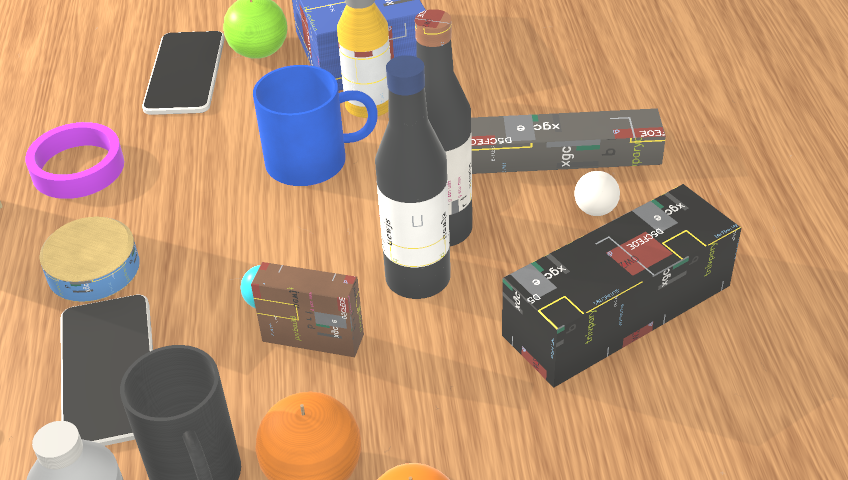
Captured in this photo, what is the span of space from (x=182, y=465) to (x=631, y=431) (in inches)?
13.82

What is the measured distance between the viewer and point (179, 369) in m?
0.878

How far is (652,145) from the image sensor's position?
1143 millimetres

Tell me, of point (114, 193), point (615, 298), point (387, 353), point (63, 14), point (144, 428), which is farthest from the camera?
point (63, 14)

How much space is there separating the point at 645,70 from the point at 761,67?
127 millimetres

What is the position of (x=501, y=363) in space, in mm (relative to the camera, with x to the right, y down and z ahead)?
(66, 105, 981)

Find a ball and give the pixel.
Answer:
(597,193)

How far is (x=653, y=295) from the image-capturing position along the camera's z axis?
3.169 feet

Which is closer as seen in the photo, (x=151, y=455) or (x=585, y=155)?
(x=151, y=455)

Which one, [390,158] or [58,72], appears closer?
[390,158]

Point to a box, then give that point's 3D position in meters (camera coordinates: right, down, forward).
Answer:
(308, 309), at (-0.096, 0.058, 0.963)

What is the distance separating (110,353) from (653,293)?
46.5 cm

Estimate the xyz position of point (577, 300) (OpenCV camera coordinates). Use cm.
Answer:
(12.3, 4.9, 93.1)

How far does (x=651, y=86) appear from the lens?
125.8 centimetres

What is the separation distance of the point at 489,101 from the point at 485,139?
0.119 meters

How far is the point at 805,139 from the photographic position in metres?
1.182

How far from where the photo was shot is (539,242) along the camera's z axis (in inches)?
42.78

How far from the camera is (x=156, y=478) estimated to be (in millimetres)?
869

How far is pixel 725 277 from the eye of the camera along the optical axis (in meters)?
1.021
